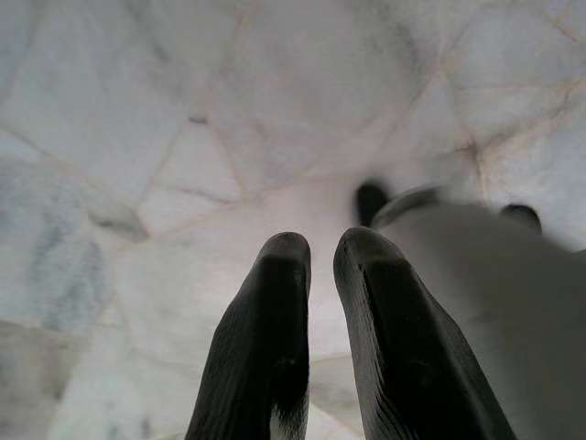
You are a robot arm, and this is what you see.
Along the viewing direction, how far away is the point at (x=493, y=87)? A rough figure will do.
60cm
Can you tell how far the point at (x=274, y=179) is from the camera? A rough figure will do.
66cm
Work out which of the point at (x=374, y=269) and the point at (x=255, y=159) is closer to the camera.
the point at (x=374, y=269)
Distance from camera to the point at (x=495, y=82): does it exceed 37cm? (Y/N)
Y
